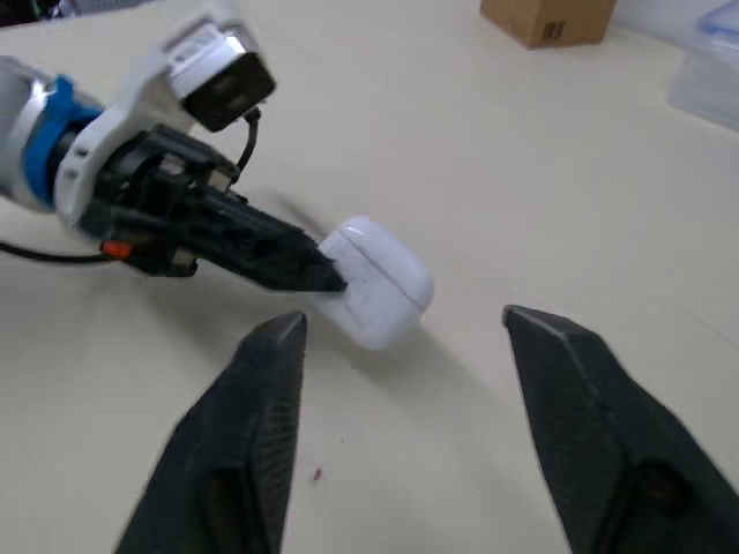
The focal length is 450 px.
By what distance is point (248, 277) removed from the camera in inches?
7.50

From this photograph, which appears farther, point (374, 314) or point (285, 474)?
point (374, 314)

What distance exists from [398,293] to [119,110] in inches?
5.30

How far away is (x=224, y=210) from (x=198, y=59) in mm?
65

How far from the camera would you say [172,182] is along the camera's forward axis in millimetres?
172

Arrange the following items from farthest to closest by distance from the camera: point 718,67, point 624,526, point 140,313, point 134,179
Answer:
point 718,67 → point 140,313 → point 134,179 → point 624,526

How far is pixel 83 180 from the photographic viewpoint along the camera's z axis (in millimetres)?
176

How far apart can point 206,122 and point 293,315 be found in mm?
141

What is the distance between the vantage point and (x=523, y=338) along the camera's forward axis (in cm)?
9.4

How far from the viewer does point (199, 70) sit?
0.19 meters

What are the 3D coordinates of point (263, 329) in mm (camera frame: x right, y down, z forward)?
(-21, 10, 87)

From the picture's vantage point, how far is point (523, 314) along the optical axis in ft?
0.31

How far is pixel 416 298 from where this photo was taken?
190 millimetres

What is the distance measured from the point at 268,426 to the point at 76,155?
0.18 metres

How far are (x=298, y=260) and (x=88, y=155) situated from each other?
0.09m

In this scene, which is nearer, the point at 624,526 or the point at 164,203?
the point at 624,526

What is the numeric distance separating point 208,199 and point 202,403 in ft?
0.41

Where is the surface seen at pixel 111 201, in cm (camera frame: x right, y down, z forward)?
(-10.5, -3.1, 17.8)

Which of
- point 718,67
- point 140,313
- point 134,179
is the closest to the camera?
point 134,179

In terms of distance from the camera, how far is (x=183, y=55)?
0.612 feet

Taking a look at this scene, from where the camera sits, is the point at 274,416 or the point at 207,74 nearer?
the point at 274,416

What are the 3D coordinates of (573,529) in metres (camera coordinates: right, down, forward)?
(0.032, 0.041, 0.071)

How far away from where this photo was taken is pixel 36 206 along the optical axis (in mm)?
212
